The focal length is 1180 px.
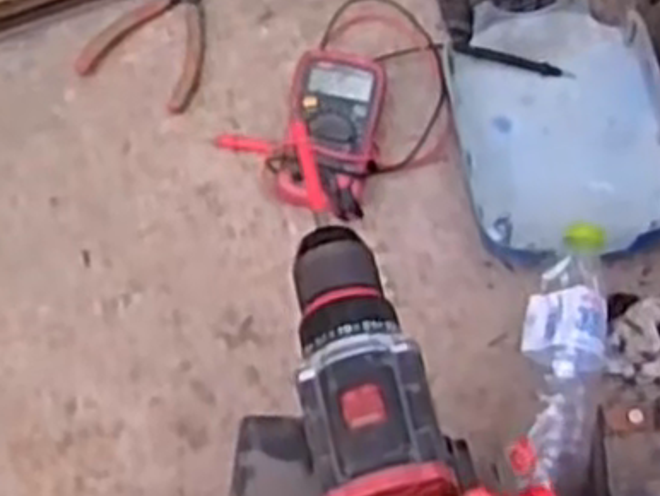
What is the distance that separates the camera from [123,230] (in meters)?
1.036

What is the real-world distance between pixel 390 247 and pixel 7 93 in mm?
381

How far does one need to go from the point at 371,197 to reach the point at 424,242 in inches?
2.43

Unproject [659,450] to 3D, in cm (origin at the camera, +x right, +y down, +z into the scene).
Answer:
(20.6, 12.7, 72.5)

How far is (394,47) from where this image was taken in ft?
3.521

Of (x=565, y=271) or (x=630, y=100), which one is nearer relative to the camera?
(x=565, y=271)

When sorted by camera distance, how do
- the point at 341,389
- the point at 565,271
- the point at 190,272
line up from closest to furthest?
the point at 341,389, the point at 565,271, the point at 190,272

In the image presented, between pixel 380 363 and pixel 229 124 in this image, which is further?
pixel 229 124

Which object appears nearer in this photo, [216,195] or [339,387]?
[339,387]

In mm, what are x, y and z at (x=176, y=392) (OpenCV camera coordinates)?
(-123, 117, 971)

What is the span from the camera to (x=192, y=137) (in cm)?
106.5

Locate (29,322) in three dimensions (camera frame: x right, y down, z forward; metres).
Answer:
(-0.246, 0.062, 1.003)

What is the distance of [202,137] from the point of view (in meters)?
1.063

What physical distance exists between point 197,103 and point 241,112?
4.0cm

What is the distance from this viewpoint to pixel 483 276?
997mm

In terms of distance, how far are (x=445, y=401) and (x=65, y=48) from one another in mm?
480

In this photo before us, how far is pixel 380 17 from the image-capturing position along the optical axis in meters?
1.091

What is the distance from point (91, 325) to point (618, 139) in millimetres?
479

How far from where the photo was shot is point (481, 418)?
0.942 metres

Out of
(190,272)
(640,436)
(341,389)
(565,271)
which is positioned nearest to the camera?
(341,389)

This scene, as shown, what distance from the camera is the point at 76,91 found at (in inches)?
43.23

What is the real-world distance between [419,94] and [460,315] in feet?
0.661

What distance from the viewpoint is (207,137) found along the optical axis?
1.062 m
